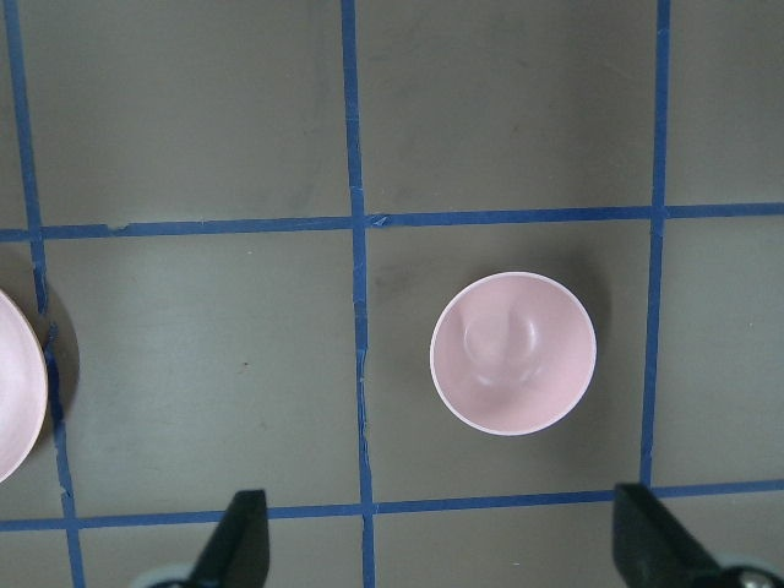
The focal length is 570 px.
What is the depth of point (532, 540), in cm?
48.9
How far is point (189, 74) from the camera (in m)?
0.414
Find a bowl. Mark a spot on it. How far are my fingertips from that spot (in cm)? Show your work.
Where the fingertips would meet: pixel (437, 500), depth: about 16.0 cm
Bowl: pixel (512, 343), depth: about 45.4 cm
Ahead = object depth - fingertip depth = 45.4 - 16.0 = 29.4 cm
Right of the fingertips: about 8.3 cm
Down from the fingertips: about -2.0 cm
Distance = sqrt(ahead^2 + right^2 + down^2) = sqrt(29.4^2 + 8.3^2 + (-2.0)^2) = 30.6 cm
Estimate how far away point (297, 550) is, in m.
0.480
